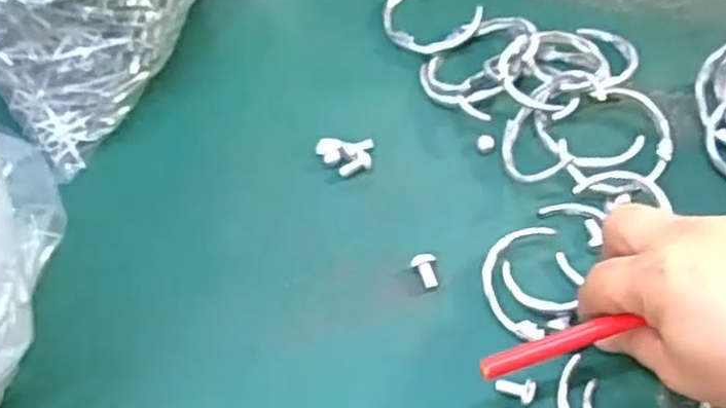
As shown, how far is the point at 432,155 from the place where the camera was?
16.60 inches

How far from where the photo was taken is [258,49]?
1.587ft

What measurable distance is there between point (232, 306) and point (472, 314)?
4.90 inches

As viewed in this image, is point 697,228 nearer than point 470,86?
Yes

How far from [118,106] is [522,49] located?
0.237 meters

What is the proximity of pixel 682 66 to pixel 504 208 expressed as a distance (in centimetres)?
14.5

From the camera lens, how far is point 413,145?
1.401 feet

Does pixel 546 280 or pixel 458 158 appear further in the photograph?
pixel 458 158

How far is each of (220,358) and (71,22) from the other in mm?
205

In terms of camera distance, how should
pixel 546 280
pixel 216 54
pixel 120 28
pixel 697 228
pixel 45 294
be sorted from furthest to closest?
pixel 216 54, pixel 120 28, pixel 45 294, pixel 546 280, pixel 697 228

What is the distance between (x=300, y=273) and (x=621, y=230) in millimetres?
166

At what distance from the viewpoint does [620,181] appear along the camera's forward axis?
38.3cm

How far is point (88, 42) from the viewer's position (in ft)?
1.427

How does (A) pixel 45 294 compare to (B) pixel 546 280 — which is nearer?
(B) pixel 546 280

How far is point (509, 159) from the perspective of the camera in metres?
0.409

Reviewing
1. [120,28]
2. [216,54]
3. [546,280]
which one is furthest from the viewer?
[216,54]

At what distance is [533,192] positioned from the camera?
1.298 ft

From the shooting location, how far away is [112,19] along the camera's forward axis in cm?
43.7

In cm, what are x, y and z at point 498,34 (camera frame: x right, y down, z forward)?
(8.4, -10.2, 46.4)

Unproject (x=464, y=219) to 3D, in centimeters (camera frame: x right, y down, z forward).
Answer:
(5.5, 0.9, 39.4)

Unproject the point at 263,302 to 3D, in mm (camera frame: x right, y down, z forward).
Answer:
(-51, 52, 385)

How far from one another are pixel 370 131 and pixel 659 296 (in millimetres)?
210

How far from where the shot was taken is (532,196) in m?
0.394
